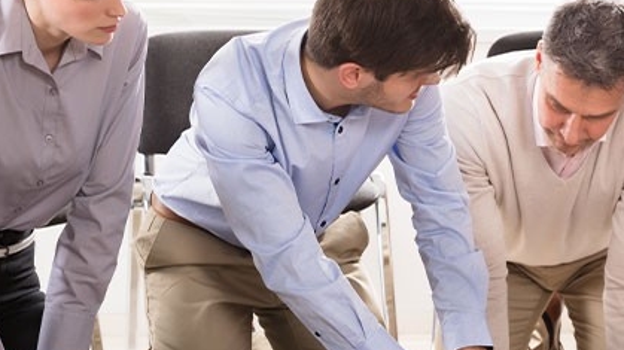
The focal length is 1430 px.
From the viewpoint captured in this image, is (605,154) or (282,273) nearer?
(282,273)

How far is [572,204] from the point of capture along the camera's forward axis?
2.50m

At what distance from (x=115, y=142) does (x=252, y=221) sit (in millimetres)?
397

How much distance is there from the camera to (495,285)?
7.62 feet

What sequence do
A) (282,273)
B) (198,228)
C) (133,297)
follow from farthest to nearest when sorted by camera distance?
(133,297), (198,228), (282,273)

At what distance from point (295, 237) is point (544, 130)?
55 centimetres

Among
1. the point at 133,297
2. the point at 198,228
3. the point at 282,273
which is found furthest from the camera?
the point at 133,297

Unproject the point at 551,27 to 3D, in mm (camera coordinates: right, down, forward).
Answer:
(369, -227, 2181)

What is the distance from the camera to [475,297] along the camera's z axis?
7.05 feet

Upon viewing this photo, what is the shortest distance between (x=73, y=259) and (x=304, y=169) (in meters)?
0.44

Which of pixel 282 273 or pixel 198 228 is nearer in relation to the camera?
pixel 282 273

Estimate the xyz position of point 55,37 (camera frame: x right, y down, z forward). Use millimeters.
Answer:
(-392, -210, 2224)

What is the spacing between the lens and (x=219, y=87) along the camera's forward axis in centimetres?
215

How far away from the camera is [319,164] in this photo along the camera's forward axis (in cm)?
217

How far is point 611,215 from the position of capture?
8.33 feet

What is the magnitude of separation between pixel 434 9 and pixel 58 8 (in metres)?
0.56

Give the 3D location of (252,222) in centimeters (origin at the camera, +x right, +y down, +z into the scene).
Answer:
(-8, 7, 205)

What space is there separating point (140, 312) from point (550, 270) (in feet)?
6.00

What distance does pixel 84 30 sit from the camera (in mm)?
2129

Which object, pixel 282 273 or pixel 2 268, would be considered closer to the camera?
pixel 282 273

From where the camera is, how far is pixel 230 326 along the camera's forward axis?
2.37m

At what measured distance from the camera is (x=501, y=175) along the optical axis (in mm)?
2455

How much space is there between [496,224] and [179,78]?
1.18 m
